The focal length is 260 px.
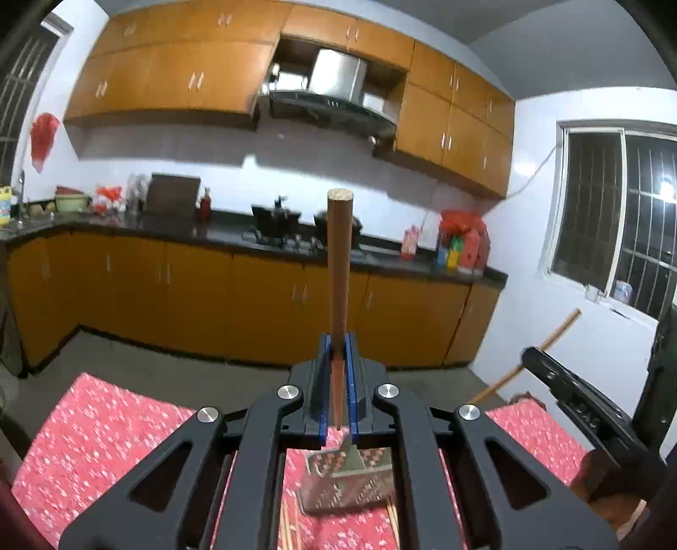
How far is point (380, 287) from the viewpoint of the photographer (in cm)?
150.5

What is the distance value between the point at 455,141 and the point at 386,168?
0.583 meters

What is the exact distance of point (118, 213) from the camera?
1.314 m

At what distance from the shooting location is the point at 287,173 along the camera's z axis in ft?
5.657

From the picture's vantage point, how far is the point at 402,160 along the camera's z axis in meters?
1.730

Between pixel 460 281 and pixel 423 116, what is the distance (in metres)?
1.166

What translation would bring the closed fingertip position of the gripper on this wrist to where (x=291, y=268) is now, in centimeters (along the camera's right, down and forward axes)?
(-24.1, -7.0, 121.4)

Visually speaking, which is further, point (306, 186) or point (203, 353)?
point (306, 186)

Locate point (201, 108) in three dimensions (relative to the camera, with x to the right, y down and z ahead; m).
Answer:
(-0.796, -0.967, 1.142)

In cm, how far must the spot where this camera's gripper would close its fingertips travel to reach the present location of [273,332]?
137.4

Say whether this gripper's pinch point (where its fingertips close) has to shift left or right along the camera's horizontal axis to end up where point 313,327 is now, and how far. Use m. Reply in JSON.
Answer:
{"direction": "left", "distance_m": 0.137}

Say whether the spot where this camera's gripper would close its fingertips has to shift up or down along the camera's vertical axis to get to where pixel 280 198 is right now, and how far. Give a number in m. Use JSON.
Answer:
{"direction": "up", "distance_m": 0.474}

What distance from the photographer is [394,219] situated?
2.009m

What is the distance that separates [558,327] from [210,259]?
2152 mm

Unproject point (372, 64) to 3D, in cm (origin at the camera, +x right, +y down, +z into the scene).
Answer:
(24.1, -143.9, 134.4)

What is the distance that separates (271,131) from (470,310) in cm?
193.7

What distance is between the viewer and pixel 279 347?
1.465m

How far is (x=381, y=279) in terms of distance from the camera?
4.902ft

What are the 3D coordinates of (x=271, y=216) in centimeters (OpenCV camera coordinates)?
(-37.2, -32.8, 141.1)

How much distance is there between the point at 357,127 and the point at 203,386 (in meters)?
1.852

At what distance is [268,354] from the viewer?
1.464 m

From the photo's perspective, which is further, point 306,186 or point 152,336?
point 306,186

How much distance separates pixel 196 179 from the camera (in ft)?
5.057

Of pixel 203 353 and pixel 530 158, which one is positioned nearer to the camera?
pixel 203 353

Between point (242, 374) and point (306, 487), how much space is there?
1.306 meters
